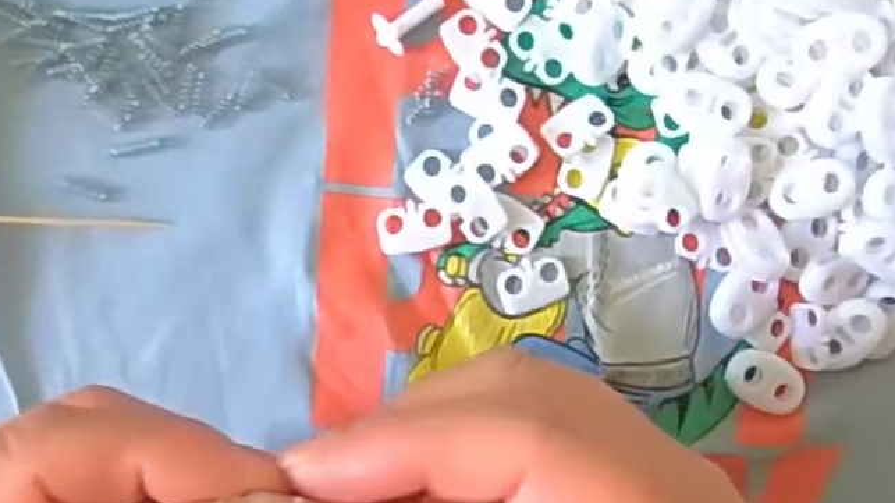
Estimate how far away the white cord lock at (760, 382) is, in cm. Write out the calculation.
Endpoints: (725, 382), (805, 382)
Physical size ~ 2.2 cm
Size in the image = 805 - 725 = 80 px
Focal length ~ 940 px
Depth = focal length * physical size / size in the image = 940 * 2.2 / 80 = 25.9 cm
